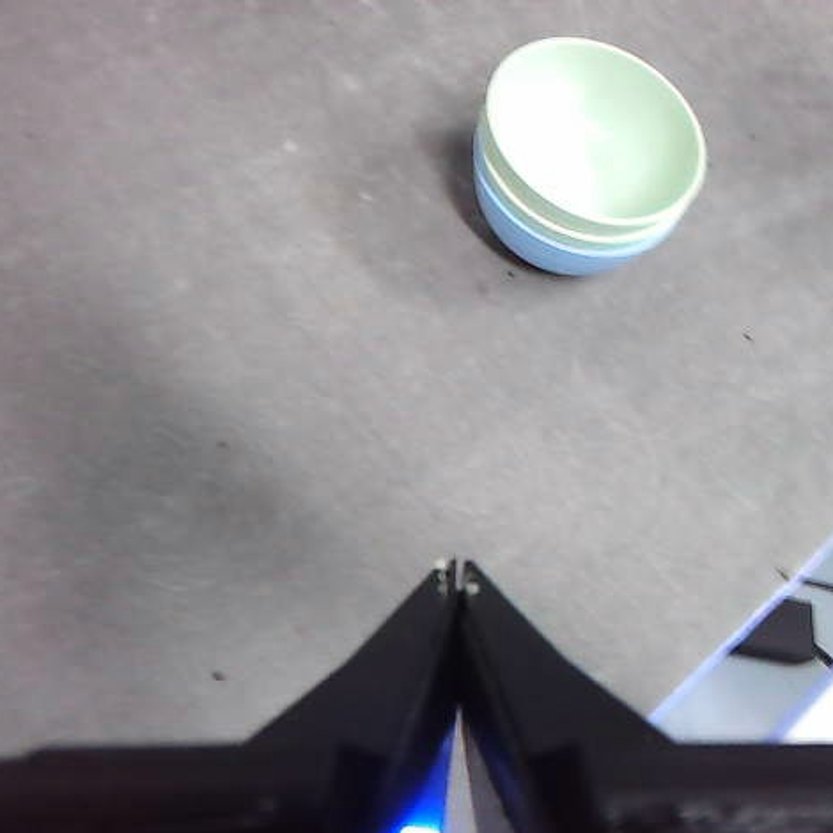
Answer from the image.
(1) I need the width of the green bowl at (594, 142). In inches, please. Tell me briefly.
Solution: The green bowl at (594, 142) has a width of 5.7 inches.
(2) How far is the blue bowl at (539, 249) located from the green bowl at (594, 142) in inches? Answer in a sentence.
Solution: The real-world distance between the blue bowl at (539, 249) and the green bowl at (594, 142) is approximately 4.0 inches.
(3) What depth does the camera see the blue bowl at (539, 249) at in inches? Answer in a sentence.
Solution: In this image, the depth of the blue bowl at (539, 249) is roughly 20.1 inches.
